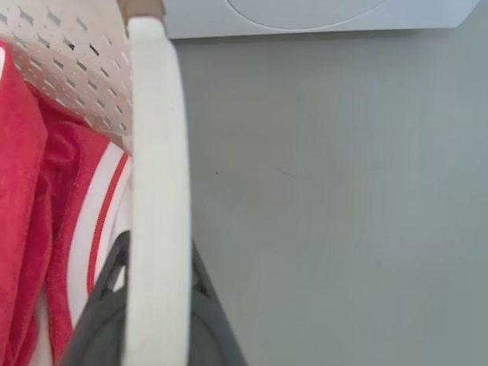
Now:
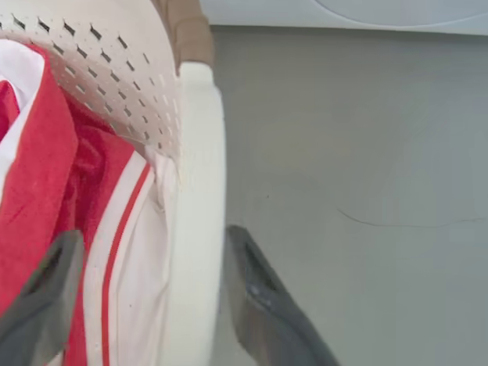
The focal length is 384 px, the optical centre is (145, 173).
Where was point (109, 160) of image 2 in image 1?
[84, 153]
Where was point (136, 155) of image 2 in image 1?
[112, 146]
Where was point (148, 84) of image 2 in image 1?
[115, 68]
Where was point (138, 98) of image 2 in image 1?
[108, 87]
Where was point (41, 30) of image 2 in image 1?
out of view
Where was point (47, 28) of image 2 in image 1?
[4, 19]
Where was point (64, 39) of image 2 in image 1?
[24, 29]
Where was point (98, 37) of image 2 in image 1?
[57, 22]
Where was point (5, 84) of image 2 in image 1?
out of view
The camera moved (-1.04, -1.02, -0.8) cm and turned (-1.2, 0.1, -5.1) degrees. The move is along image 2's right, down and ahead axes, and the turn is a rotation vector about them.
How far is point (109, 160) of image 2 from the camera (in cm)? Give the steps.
In image 1: (84, 153)
Lens distortion: small
With the camera's turn undone = (84, 153) rotated by (1.2, -0.1, 5.1) degrees = (86, 140)
Shift in x = 86 - 109 = -23 px
Pixels from centre = 86 - 145 = -59 px
Depth = (focal length * move right - pixels from centre * move ahead) / shift = (384 * (-1.04) - (-59) * (-0.8)) / (-23) = (-399.36 - 47.2) / (-23) = -446.56 / (-23) = 19.4 cm
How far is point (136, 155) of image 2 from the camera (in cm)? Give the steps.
In image 1: (112, 146)
Lens distortion: small
With the camera's turn undone = (112, 146) rotated by (1.2, -0.1, 5.1) degrees = (114, 135)
Shift in x = 114 - 136 = -22 px
Pixels from centre = 114 - 145 = -31 px
Depth = (focal length * move right - pixels from centre * move ahead) / shift = (384 * (-1.04) - (-31) * (-0.8)) / (-22) = (-399.36 - 24.8) / (-22) = -424.16 / (-22) = 19.3 cm
